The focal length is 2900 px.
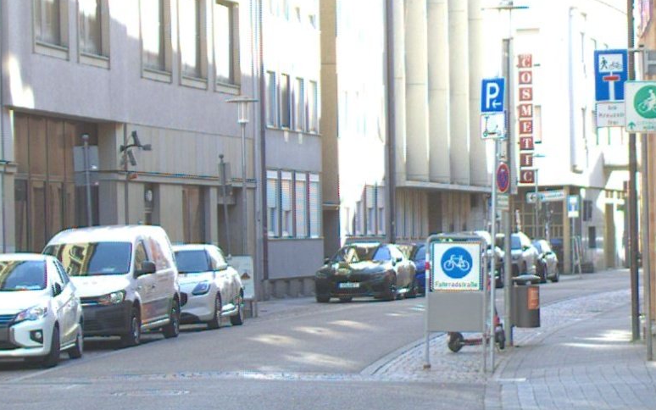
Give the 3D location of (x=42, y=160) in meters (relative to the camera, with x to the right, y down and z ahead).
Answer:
(-5.02, -0.79, 51.12)

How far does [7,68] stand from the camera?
48838 mm

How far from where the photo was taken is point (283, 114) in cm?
6972

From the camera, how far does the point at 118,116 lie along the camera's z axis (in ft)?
184

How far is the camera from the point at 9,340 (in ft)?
121

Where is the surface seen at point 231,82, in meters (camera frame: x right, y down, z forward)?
(-2.16, -2.74, 65.48)

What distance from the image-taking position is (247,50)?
220 ft

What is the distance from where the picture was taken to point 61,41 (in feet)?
171

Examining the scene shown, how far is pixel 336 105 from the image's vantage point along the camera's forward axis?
7558cm

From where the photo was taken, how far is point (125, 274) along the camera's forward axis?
43.3 metres

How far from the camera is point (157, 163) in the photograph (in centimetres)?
5862
